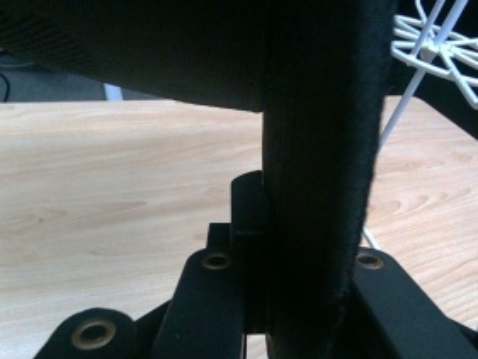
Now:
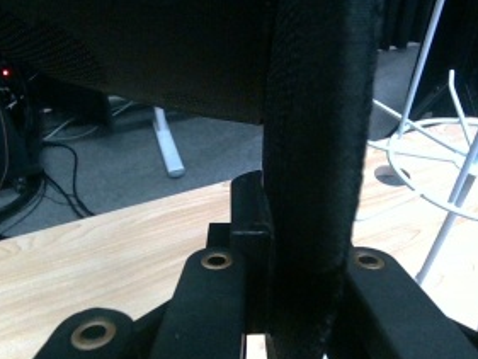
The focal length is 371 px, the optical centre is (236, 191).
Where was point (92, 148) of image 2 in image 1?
[29, 81]
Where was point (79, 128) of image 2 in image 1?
[16, 58]
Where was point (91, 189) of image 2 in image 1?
hidden
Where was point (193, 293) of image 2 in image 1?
on the gripper
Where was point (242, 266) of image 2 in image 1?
on the gripper
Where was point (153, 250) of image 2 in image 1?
[95, 142]
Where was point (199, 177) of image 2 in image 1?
hidden
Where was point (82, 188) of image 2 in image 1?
hidden
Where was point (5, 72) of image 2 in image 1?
out of view
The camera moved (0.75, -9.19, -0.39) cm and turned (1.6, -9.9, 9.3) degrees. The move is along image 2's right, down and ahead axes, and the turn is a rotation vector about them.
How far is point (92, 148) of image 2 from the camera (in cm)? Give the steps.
In image 1: (29, 81)
Lens distortion: small
With the camera's turn undone = (29, 81) rotated by (-1.6, 9.9, -9.3) degrees = (95, 127)
Parallax in y = 127 - 148 = -21 px
Pixels from centre = 127 - 191 = -64 px
Depth = (focal length × move down - pixels from centre × move ahead) / parallax = (371 × (-9.19) - (-64) × (-0.39)) / (-21) = (-3409.49 - 24.96) / (-21) = -3434.45 / (-21) = 163.5 cm
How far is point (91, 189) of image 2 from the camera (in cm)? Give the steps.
In image 1: hidden, so can't triangulate
Estimated depth ≈ 141.9 cm
